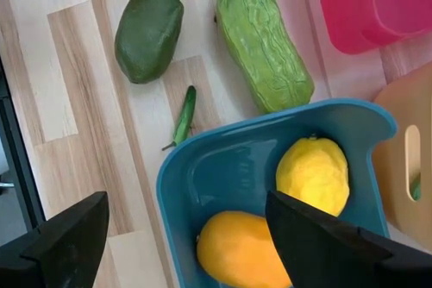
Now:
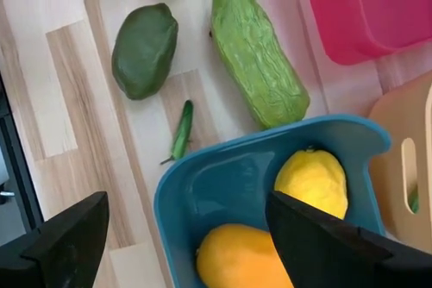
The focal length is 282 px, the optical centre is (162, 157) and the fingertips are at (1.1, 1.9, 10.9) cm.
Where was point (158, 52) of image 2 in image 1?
[163, 33]
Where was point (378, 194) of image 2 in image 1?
[380, 182]
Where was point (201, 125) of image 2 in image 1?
[203, 111]
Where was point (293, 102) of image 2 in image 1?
[298, 88]
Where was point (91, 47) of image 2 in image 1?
[94, 29]
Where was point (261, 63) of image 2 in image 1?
[267, 48]
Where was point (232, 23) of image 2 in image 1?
[239, 7]
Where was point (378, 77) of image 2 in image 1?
[383, 67]
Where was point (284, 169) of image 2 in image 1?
[287, 156]
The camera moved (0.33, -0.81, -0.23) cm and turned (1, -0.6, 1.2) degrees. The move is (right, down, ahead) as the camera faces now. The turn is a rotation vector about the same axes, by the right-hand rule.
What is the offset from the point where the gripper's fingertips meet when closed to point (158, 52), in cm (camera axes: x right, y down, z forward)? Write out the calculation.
Same point in image 1: (163, 33)
Lens distortion: small
Without the rotation = (163, 33) rotated by (-1, 0.6, -1.2) degrees = (163, 39)
Disparity in y = 39 - 52 = -13 px
Pixels from centre = 39 - 157 = -118 px
Depth = (focal length * move down - pixels from centre * move ahead) / disparity = (282 * (-0.81) - (-118) * (-0.23)) / (-13) = (-228.42 - 27.14) / (-13) = -255.56 / (-13) = 19.7 cm
Right of the camera = (x - centre x) * depth / focal length = (158 - 162) * 19.7 / 282 = -0.3 cm
Down from the camera = (y - centre y) * depth / focal length = (52 - 157) * 19.7 / 282 = -7.3 cm
From the fingertips = (right, down, depth) - fingertips = (-0.3, -7.3, 19.7) - (1.1, 1.9, 10.9) = (-1.4, -9.2, 8.8) cm
Would closing now pinch that exact spot? no
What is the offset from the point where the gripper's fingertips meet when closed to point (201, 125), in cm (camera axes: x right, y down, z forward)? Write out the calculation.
Same point in image 1: (203, 111)
Lens distortion: small
Without the rotation = (203, 111) rotated by (-1, 0.6, -1.2) degrees = (205, 115)
Disparity in y = 115 - 125 = -10 px
Pixels from centre = 115 - 157 = -42 px
Depth = (focal length * move down - pixels from centre * move ahead) / disparity = (282 * (-0.81) - (-42) * (-0.23)) / (-10) = (-228.42 - 9.66) / (-10) = -238.08 / (-10) = 23.8 cm
Right of the camera = (x - centre x) * depth / focal length = (201 - 162) * 23.8 / 282 = 3.3 cm
Down from the camera = (y - centre y) * depth / focal length = (125 - 157) * 23.8 / 282 = -2.7 cm
From the fingertips = (right, down, depth) - fingertips = (3.3, -2.7, 23.8) - (1.1, 1.9, 10.9) = (2.2, -4.6, 12.9) cm
Would closing now pinch that exact spot? no
